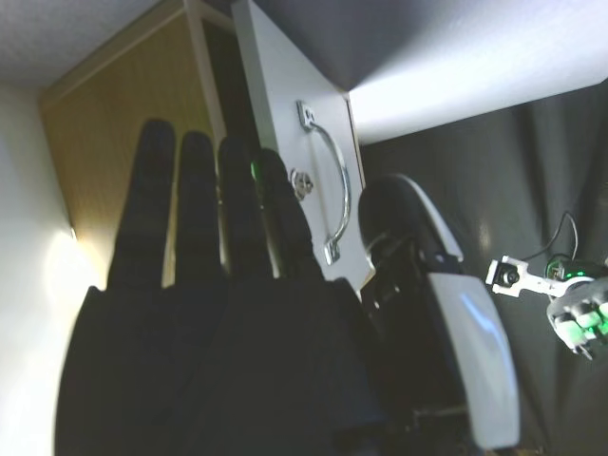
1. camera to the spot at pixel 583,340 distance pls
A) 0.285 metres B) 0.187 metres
A)
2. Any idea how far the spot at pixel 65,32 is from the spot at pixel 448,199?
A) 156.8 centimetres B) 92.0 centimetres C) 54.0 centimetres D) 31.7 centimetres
B)
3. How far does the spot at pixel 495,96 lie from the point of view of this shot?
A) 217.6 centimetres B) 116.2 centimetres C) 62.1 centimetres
C)
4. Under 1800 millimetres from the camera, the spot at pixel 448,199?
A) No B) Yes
B)
